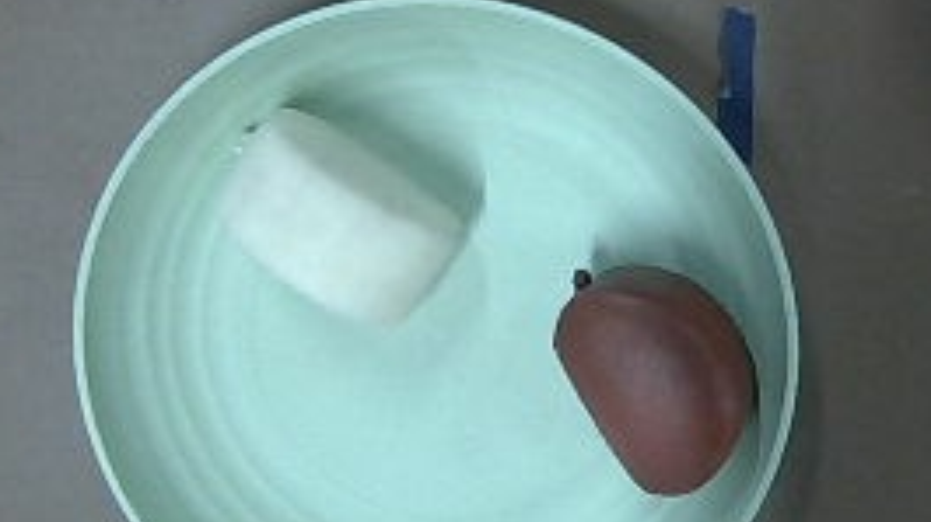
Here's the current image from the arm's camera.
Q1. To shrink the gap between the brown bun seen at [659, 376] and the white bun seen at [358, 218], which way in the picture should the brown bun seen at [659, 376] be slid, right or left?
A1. left

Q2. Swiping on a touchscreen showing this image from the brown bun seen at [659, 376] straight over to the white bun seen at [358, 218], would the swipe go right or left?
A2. left

